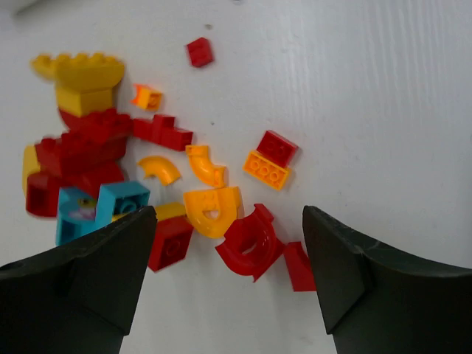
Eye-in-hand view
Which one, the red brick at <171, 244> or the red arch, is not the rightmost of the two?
the red brick
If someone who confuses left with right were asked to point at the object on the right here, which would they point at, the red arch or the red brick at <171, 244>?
the red brick
